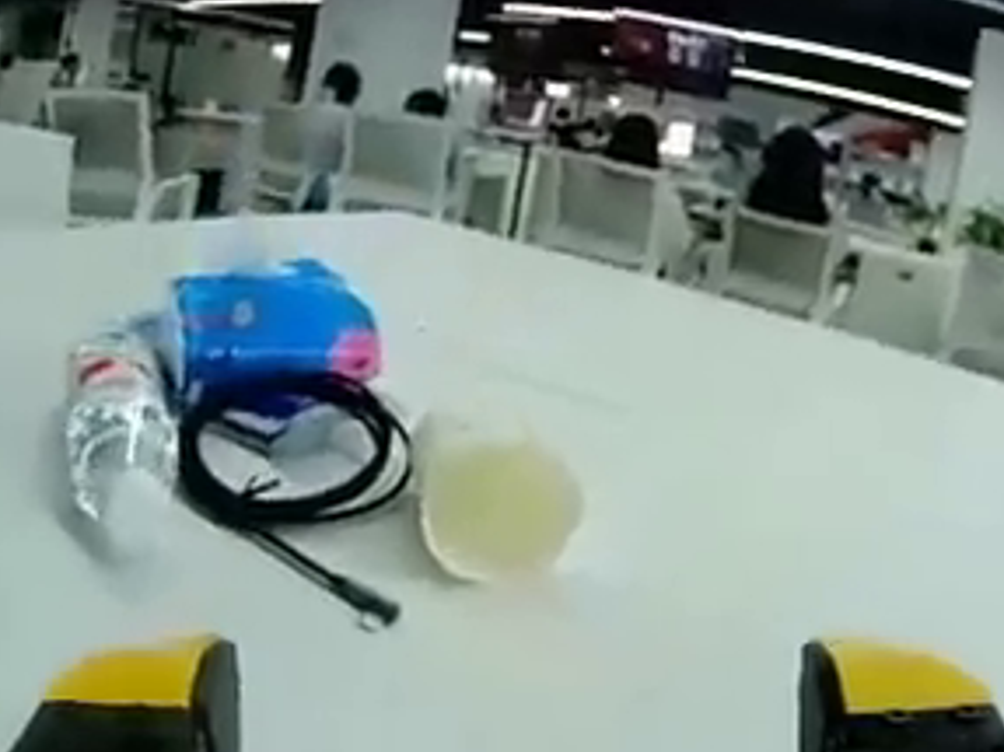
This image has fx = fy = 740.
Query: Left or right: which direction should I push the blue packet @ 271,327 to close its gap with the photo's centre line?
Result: Right.
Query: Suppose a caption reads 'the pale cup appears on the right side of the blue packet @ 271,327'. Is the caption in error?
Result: No.
